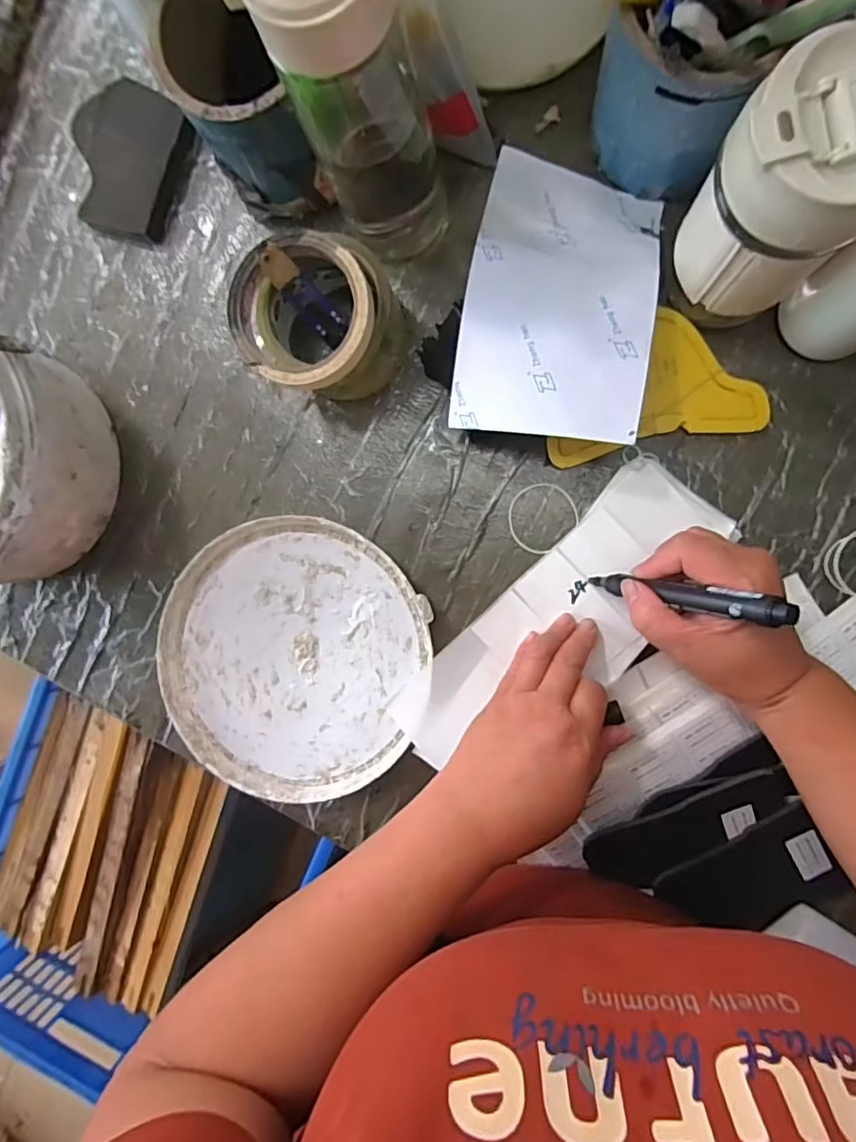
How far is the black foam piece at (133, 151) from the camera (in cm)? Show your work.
Edges: (133, 80), (134, 243)
True size ≈ 12.7 cm
Size in the image = √((134 − 133)² + (243 − 80)²) = 163 px
Focal length ≈ 560 px
Distance from the camera = focal length × true size ÷ size in the image = 560 × 12.7 ÷ 163 = 43.6 cm
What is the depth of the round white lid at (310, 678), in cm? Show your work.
Edges: (293, 515), (293, 805)
True size ≈ 22.6 cm
Size in the image = 805 − 515 = 290 px
Distance from the camera = focal length × true size ÷ size in the image = 560 × 22.6 ÷ 290 = 43.6 cm
